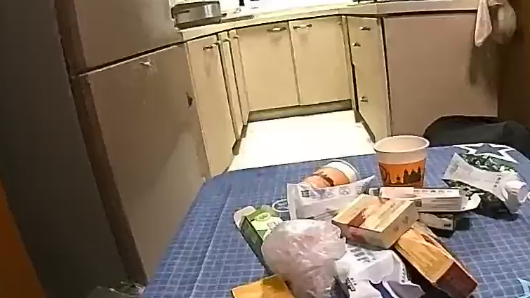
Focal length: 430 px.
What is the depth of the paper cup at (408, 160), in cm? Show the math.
Physical size ≈ 6.7 cm
Opposite edges: (377, 159), (426, 161)
Size in pixels = √((426 - 377)² + (161 - 159)²) = 49 px
Depth = focal length · physical size / size in pixels = 430 · 6.7 / 49 = 58.8 cm
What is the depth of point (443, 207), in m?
0.495
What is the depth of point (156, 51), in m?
1.144
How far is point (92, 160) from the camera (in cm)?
88.1
